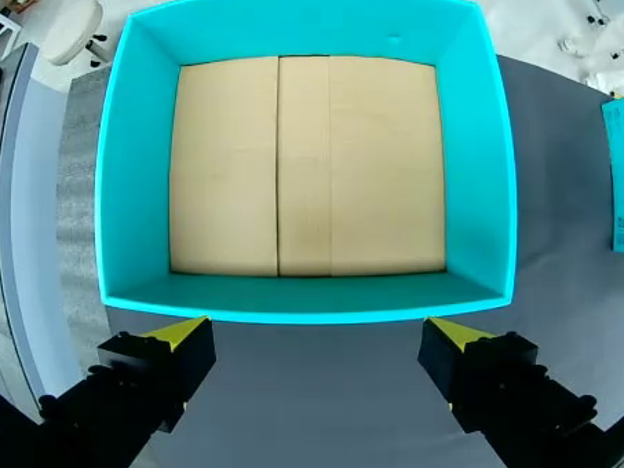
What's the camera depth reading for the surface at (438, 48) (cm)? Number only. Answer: 28.8
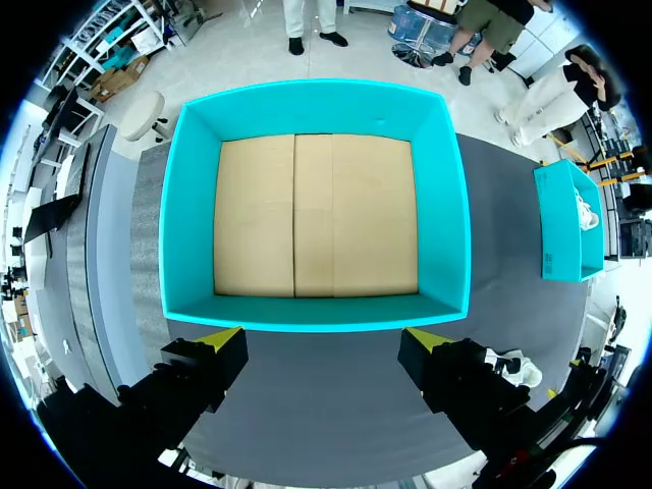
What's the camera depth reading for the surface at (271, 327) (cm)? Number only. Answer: 20.8
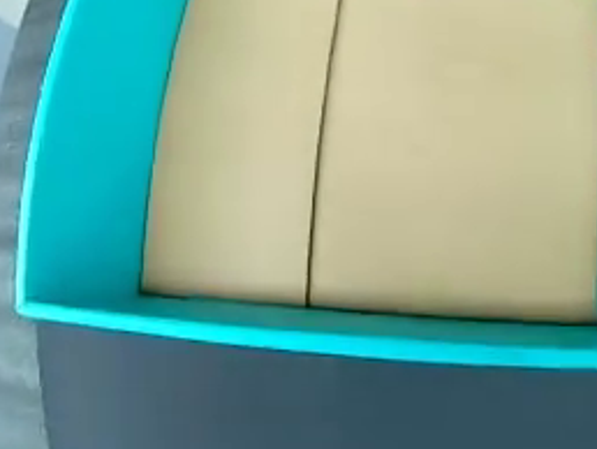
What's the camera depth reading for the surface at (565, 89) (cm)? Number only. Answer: 31.9
